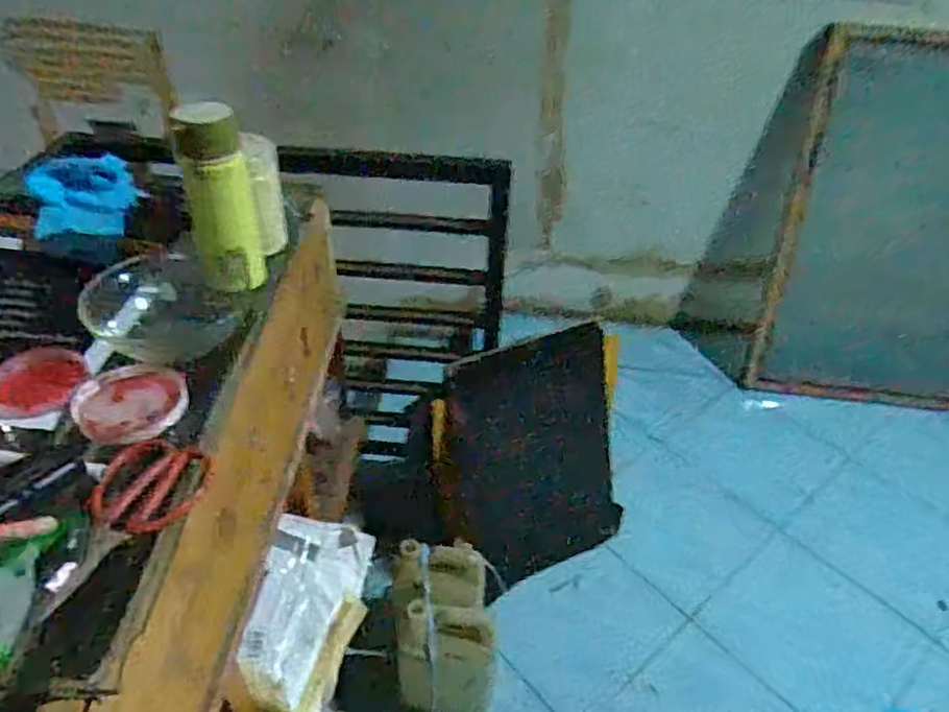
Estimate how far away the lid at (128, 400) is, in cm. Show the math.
Edge pixels: (71, 417), (187, 387)
Real span ≈ 12.0 cm
Span in the image = sqrt((187 - 71)^2 + (417 - 387)^2) = 120 px
Focal length ≈ 680 px
Depth = focal length * real span / span in the image = 680 * 12.0 / 120 = 68.0 cm
